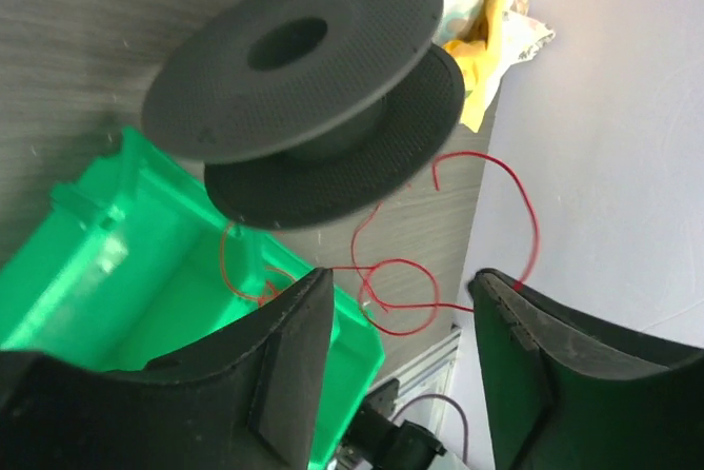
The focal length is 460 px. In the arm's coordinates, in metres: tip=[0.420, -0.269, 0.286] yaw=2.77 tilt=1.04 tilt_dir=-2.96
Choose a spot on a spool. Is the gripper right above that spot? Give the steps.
Spool: pixel (301, 81)
Going straight down, the gripper lands at: (62, 156)
Error right in the image ≈ 0.069 m
Error up in the image ≈ 0.048 m
Image right, in the arm's axes = (cos(yaw), sin(yaw)) = (cos(2.77), sin(2.77)) = (-0.932, 0.363)
Image up, in the arm's axes = (-sin(yaw), cos(yaw)) = (-0.363, -0.932)
Move = error right × image right + error up × image up = 0.069 × (-0.932, 0.363) + 0.048 × (-0.363, -0.932) = (-0.082, -0.020) m
Goal = tip + move = (0.420, -0.269) + (-0.082, -0.020) = (0.338, -0.289) m
Distance to move = √((-0.082)² + (-0.020)²) = 0.084 m
Lined up (within 0.02 m)? 0.084 ≥ 0.02, so no
